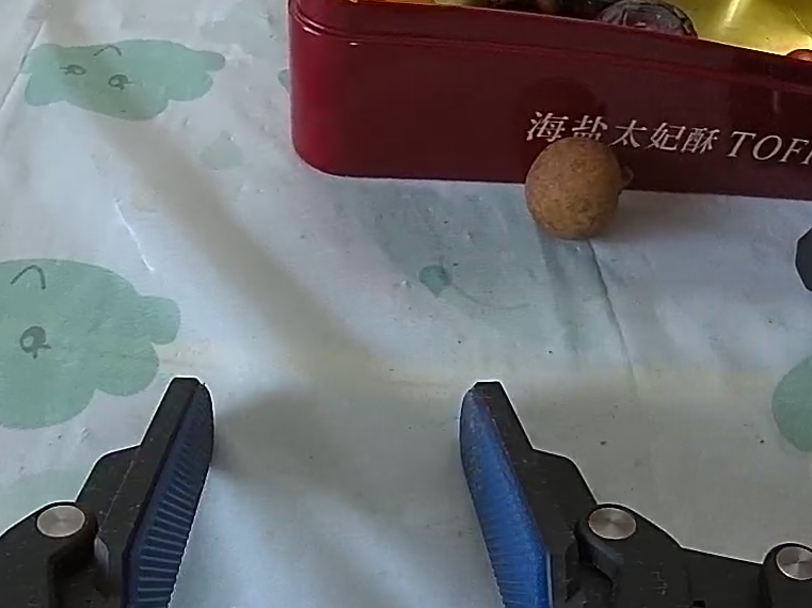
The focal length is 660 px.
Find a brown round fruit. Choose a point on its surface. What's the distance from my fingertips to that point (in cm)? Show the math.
Where the fingertips would meet: at (333, 397), depth ~ 13.1 cm
Brown round fruit: at (575, 184), depth ~ 14.6 cm
Ahead = object depth - fingertip depth = 14.6 - 13.1 = 1.5 cm
Right of the fingertips ~ 5.6 cm
Down from the fingertips ~ -4.5 cm
Total distance = sqrt(ahead**2 + right**2 + down**2) = sqrt(1.5**2 + 5.6**2 + (-4.5)**2) = 7.3 cm
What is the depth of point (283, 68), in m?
0.20
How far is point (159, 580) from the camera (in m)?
0.08
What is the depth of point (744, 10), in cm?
25.3
